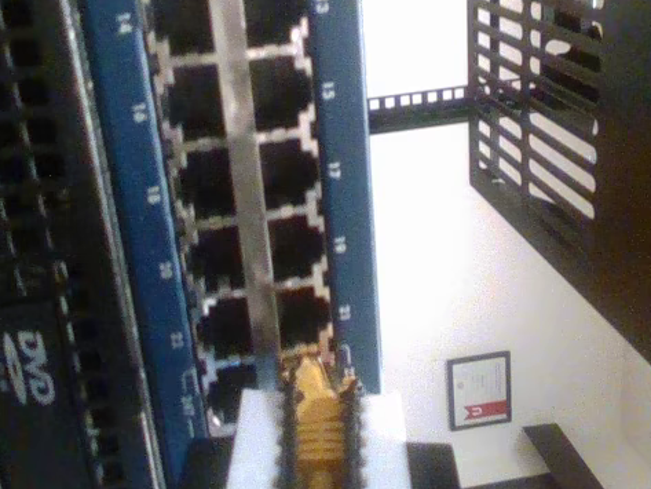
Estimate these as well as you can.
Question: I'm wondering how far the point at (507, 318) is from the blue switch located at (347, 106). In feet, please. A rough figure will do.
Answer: 10

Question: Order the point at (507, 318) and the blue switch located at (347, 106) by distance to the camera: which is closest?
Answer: blue switch located at (347, 106)

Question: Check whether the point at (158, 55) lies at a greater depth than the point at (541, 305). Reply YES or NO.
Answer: NO

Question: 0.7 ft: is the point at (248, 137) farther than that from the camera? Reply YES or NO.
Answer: NO

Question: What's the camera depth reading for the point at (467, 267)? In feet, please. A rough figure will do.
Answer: 10

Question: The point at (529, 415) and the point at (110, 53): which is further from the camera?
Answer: point at (529, 415)

